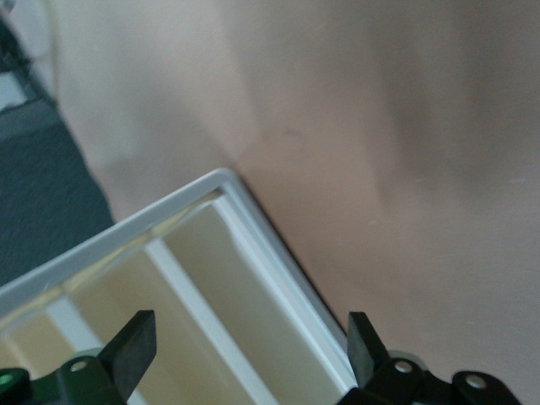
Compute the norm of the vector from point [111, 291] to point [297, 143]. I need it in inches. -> Roughly 6.2 inches.
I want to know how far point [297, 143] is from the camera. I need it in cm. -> Roughly 21.8 centimetres from the viewpoint.
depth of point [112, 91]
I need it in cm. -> 37.3 centimetres or so.
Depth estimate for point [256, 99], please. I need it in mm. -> About 225 millimetres from the camera.
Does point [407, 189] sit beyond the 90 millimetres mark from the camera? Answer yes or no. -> Yes
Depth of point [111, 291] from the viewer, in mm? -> Estimated at 217 millimetres.
